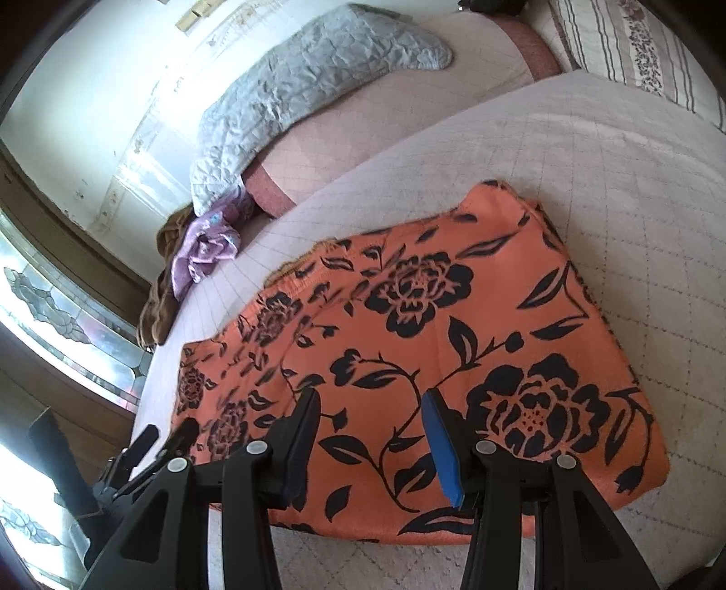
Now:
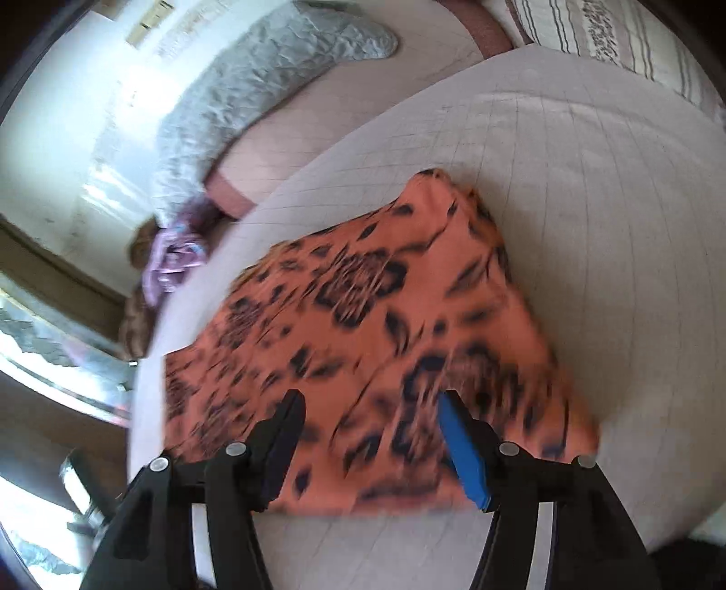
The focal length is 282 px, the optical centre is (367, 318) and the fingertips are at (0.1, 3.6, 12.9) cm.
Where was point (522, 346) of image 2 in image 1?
[603, 367]
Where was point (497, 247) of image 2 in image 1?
[570, 261]
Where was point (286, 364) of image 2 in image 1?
[328, 367]
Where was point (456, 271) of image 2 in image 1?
[531, 282]
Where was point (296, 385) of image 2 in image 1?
[339, 391]
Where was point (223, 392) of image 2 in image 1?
[246, 389]
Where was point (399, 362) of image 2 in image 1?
[464, 377]
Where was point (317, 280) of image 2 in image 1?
[368, 281]
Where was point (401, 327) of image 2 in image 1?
[467, 338]
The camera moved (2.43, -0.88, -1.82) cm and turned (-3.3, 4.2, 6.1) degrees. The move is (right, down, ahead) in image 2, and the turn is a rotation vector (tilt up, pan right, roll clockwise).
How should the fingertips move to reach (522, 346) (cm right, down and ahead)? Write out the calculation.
In image 1: (603, 367)
Lens distortion: too large to triangulate
Estimated depth: about 11.3 cm
Right of the camera: about 7.0 cm
Down from the camera: about 1.3 cm
From the fingertips = (right, down, depth) - fingertips = (7.0, 1.3, 11.3) - (0.1, 3.6, 12.9) = (6.9, -2.3, -1.6) cm
Between the fingers? no
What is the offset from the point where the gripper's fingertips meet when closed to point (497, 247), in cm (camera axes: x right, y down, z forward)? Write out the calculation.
In image 1: (570, 261)
Lens distortion: too large to triangulate
Estimated depth: about 15.0 cm
Right of the camera: about 7.7 cm
Down from the camera: about -4.2 cm
From the fingertips = (right, down, depth) - fingertips = (7.7, -4.2, 15.0) - (0.1, 3.6, 12.9) = (7.6, -7.8, 2.1) cm
Between the fingers? no
